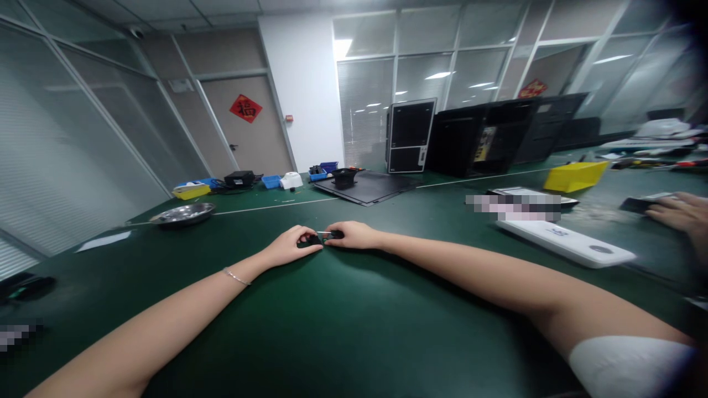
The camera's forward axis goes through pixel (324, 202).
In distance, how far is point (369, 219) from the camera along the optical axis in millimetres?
501

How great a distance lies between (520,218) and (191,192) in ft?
4.259

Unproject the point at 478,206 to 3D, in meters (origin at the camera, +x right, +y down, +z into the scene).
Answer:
(0.455, 0.015, 0.513)

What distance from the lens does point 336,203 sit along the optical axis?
62.4cm

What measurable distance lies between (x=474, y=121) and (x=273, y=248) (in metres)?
0.883

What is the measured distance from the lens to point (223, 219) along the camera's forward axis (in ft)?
2.031

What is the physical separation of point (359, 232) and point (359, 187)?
17.60 inches

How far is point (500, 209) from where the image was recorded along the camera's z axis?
0.478m

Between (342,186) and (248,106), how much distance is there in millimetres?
2766

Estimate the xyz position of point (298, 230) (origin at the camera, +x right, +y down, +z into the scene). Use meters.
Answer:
(-0.058, 0.083, 0.391)

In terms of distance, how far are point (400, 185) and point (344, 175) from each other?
251mm

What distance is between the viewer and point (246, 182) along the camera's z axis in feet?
3.385

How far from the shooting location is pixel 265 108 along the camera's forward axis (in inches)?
101.84

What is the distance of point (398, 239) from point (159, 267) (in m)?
0.854

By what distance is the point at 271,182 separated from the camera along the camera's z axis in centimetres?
94.3

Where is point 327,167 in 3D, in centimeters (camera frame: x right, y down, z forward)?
(2.1, -27.8, 102.9)

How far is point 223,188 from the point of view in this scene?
1.002 metres

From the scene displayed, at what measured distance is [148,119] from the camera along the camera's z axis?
88.61 inches
